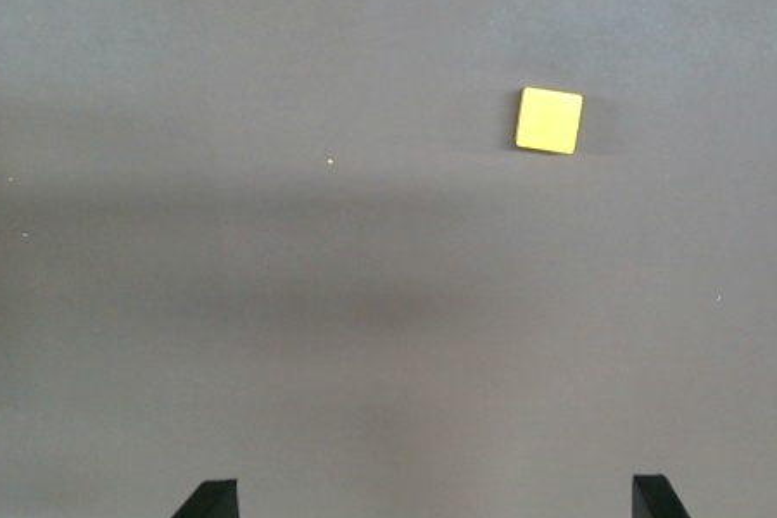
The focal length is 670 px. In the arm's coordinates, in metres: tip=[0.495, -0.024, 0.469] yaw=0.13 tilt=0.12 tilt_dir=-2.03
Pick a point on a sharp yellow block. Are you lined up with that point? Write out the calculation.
Sharp yellow block: pixel (548, 113)
Where the gripper would land: (496, 203)
Offset right in the picture ~ 0.046 m
Offset up in the picture ~ 0.083 m
Picture right, in the arm's axes = (cos(yaw), sin(yaw)) = (cos(0.13), sin(0.13)) = (0.992, 0.130)
Picture up, in the arm's axes = (-sin(yaw), cos(yaw)) = (-0.130, 0.992)
Move = offset right * picture right + offset up * picture up = 0.046 * (0.992, 0.130) + 0.083 * (-0.130, 0.992) = (0.035, 0.088) m
New position = tip + move = (0.495, -0.024) + (0.035, 0.088) = (0.530, 0.064) m
Distance to move = sqrt(0.035**2 + 0.088**2) = 0.095 m
Lined up (within 0.02 m)? 0.095 >= 0.02, so no
